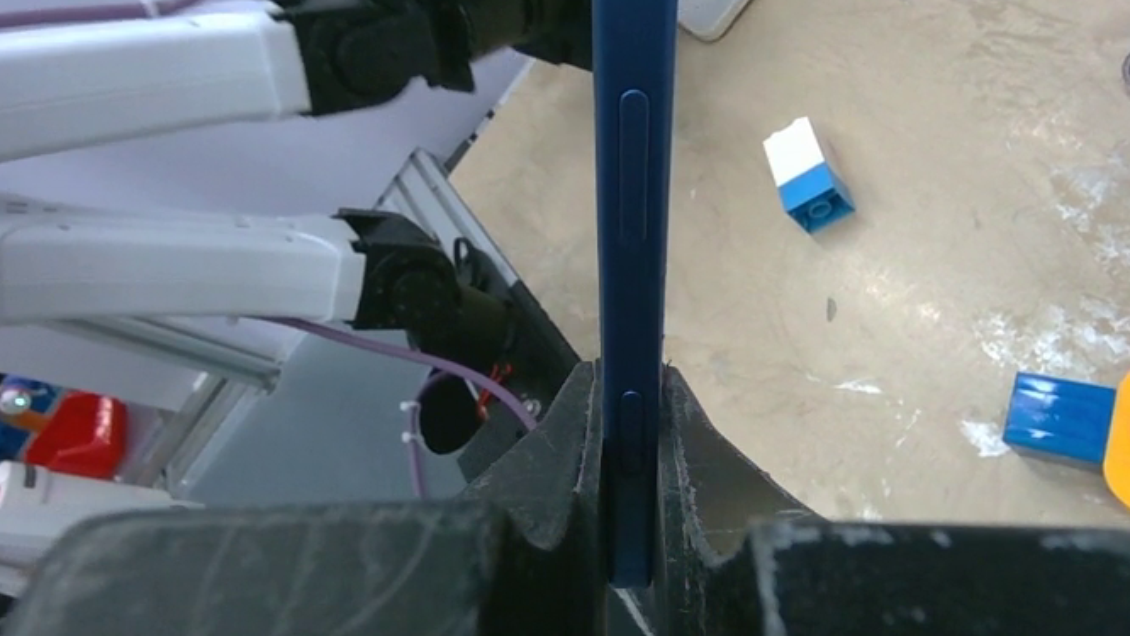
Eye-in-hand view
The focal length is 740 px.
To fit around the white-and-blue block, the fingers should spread 0.03 metres.
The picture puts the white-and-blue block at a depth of 0.43 metres.
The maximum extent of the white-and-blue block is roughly 0.06 metres.
